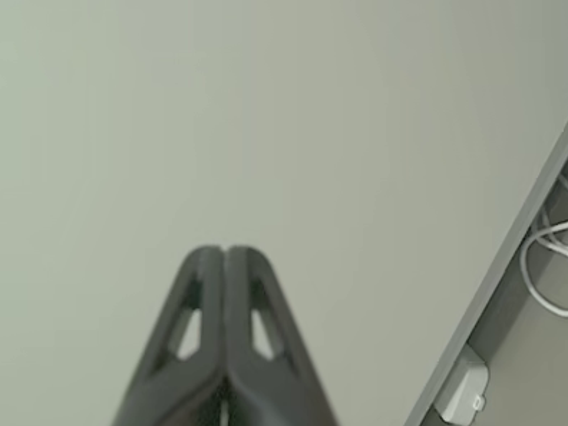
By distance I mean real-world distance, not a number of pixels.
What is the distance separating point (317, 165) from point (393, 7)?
17.8cm

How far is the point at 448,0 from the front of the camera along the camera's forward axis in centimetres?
69.1

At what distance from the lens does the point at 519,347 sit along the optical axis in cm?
90.1

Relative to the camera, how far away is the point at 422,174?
2.565ft

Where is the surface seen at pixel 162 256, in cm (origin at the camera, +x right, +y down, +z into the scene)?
(-14.1, 4.9, 79.9)

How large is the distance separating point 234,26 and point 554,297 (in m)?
0.49

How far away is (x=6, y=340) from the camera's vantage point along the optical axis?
838mm

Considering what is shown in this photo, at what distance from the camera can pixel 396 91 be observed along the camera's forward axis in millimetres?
731

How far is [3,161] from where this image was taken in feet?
2.38

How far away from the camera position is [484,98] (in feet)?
2.44

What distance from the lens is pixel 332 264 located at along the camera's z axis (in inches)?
32.62

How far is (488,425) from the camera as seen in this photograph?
0.92m

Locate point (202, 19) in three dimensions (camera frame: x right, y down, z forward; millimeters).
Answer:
(-79, -187, 675)

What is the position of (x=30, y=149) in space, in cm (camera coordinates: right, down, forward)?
(-26.7, -6.7, 72.1)
